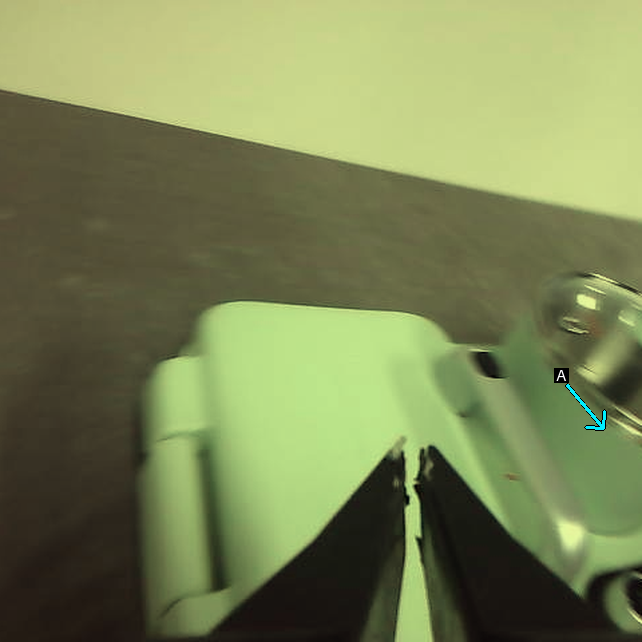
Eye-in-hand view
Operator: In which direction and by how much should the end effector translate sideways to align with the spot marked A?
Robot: 10.5 cm right.
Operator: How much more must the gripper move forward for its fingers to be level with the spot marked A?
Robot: 19.1 cm.
